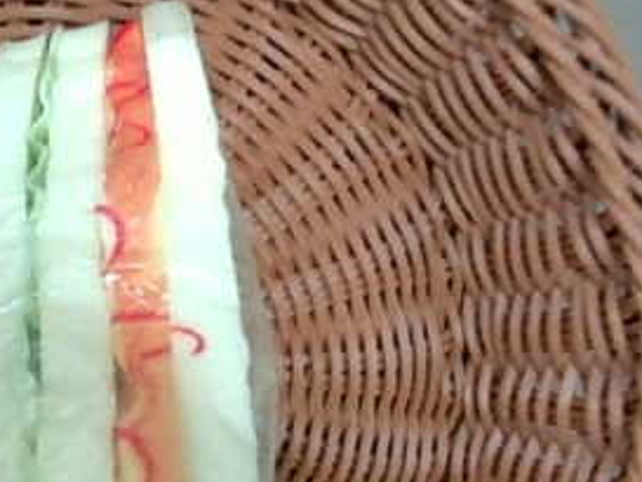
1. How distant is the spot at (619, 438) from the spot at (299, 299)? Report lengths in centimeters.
It comes to 8.1 cm.
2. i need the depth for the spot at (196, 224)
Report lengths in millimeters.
160 mm.
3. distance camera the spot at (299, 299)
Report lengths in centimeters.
The spot at (299, 299) sits about 23.6 cm away.
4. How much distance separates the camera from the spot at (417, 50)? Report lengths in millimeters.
Around 222 mm.
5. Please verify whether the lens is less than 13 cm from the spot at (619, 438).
no
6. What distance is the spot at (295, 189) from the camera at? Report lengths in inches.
Roughly 9.2 in.
